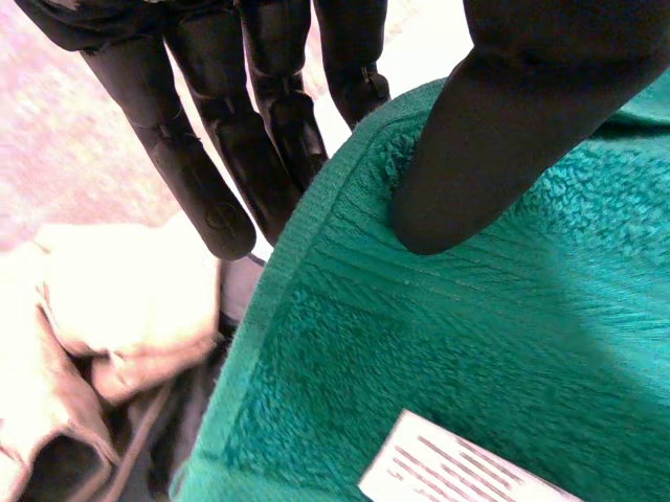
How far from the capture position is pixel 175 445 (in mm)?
248

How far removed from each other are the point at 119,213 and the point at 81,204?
4.9cm

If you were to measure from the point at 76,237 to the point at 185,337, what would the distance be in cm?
10.6

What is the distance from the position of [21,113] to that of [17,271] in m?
0.259

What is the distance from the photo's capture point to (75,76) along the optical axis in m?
0.505

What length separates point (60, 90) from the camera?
50.4 cm

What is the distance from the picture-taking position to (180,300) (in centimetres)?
24.4

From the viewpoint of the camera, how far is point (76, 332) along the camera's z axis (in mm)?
231

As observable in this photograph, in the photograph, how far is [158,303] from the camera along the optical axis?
0.790 ft

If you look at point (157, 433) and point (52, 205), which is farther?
point (52, 205)

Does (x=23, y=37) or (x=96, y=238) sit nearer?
(x=96, y=238)

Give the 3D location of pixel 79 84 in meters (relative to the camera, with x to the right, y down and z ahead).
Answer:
(-0.321, -0.214, 0.509)

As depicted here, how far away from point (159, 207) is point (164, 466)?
446 mm

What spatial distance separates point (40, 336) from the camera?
0.243 meters

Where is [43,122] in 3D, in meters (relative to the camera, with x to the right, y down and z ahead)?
(-0.366, -0.165, 0.510)

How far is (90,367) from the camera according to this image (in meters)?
0.255

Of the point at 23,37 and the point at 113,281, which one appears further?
the point at 23,37
